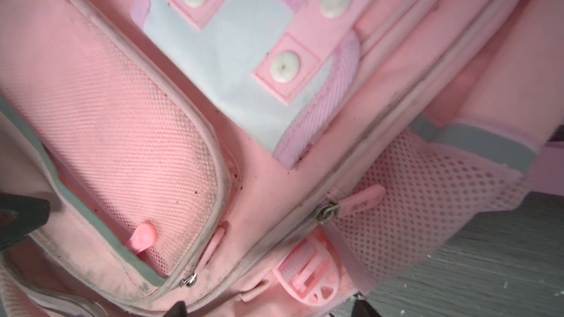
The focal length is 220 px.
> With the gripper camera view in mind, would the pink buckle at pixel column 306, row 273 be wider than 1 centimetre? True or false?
true
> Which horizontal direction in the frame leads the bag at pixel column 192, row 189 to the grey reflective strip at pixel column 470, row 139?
right
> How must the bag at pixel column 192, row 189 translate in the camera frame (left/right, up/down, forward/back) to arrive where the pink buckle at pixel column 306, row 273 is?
6 centimetres to the right, 5 centimetres down and 1 centimetre forward
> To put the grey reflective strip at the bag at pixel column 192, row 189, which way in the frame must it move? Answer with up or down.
down
